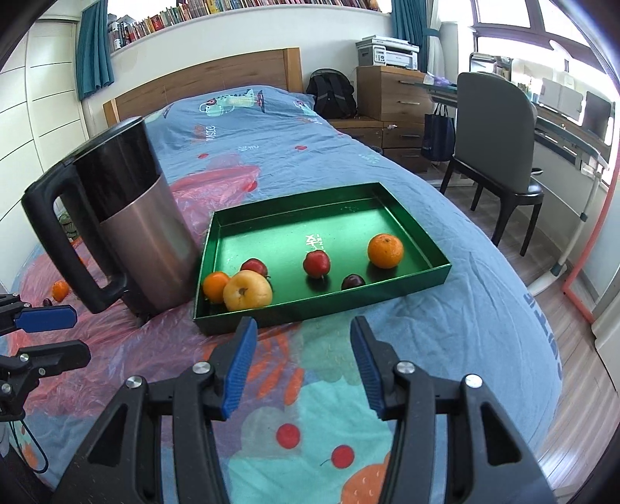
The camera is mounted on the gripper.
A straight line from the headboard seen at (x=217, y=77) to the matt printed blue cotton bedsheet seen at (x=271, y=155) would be 124.2 centimeters long.
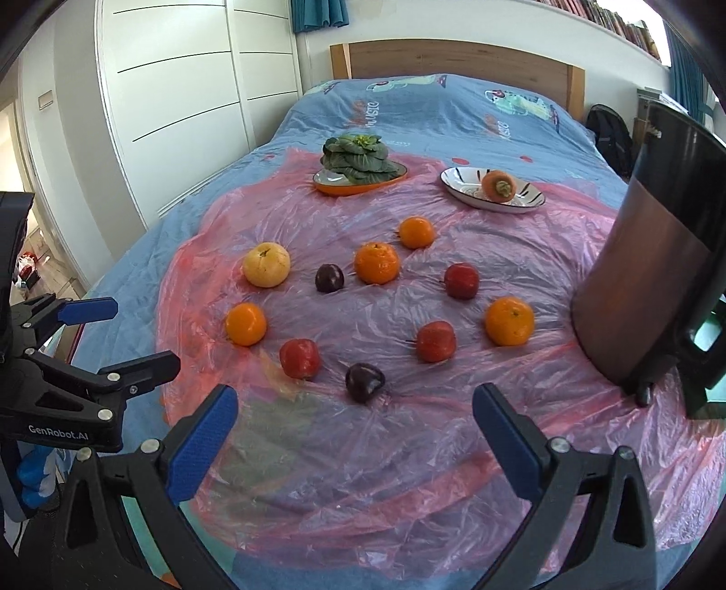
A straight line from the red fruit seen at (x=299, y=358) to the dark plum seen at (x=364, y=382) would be 5.2 centimeters long.
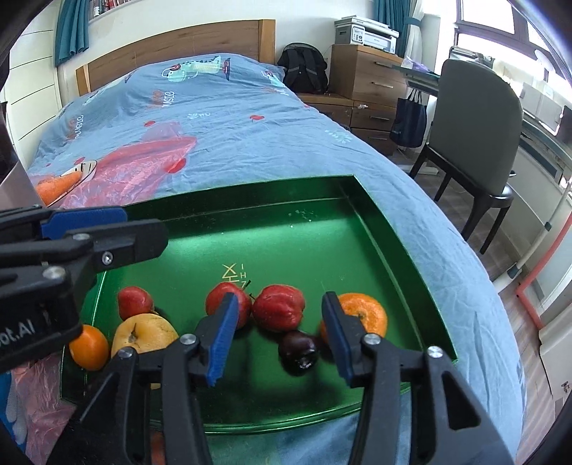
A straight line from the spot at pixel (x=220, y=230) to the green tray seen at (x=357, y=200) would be 15.3 centimeters long.
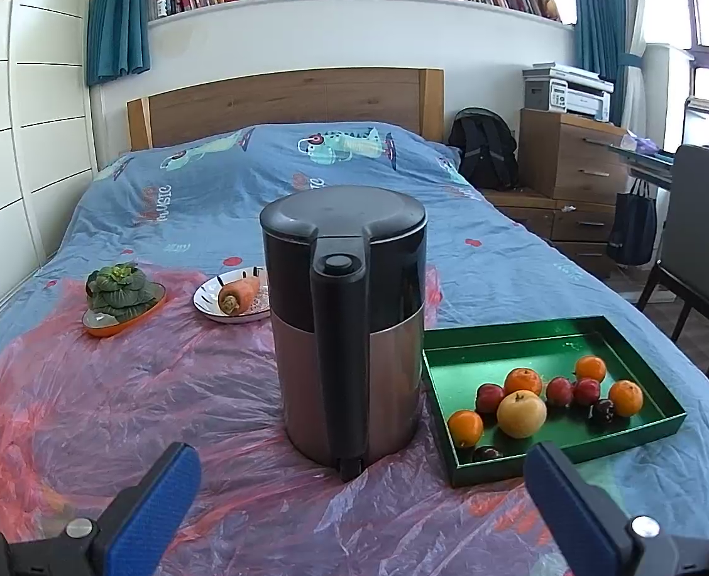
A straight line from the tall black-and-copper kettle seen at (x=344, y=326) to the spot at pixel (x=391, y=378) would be 12.5 centimeters long.
